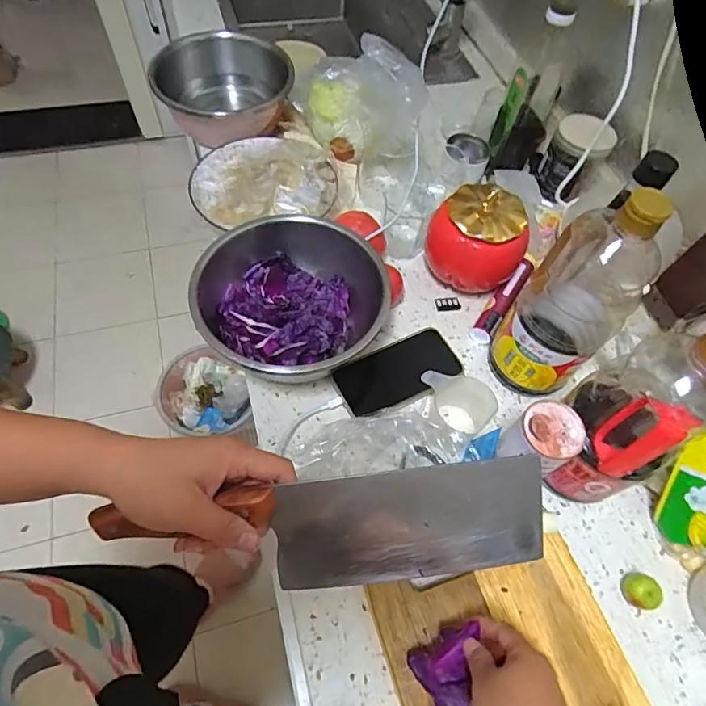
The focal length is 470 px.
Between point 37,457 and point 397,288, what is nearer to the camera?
point 37,457

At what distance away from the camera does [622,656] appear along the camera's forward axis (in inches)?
16.75

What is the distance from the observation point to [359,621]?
0.44m

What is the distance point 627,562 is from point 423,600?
222mm

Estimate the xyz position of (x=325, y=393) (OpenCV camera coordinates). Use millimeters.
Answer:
(-32, 48, 552)

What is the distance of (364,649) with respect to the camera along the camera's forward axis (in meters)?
0.43

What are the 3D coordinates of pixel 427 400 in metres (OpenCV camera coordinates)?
(0.089, 0.056, 0.562)

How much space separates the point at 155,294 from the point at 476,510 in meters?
1.58

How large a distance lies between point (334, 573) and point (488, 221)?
0.44 metres

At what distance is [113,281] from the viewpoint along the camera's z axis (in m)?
1.64

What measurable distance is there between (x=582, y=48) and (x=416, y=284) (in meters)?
0.44

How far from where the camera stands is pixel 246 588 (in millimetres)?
1121

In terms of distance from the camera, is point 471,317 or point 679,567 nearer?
point 679,567

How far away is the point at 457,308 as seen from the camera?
0.64m

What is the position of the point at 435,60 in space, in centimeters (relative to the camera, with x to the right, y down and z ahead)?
(17.1, -60.4, 98.0)

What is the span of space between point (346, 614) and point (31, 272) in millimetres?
1638

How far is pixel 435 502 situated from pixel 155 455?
0.19 m

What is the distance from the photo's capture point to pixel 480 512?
32.7 centimetres

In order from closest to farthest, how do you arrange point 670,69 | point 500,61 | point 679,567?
point 679,567 < point 670,69 < point 500,61

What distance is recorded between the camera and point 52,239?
161.2 centimetres

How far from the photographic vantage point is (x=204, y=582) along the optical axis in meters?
1.07

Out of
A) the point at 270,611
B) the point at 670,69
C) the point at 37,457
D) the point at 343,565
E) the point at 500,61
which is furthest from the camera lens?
the point at 270,611

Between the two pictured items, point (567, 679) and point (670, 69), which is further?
point (670, 69)
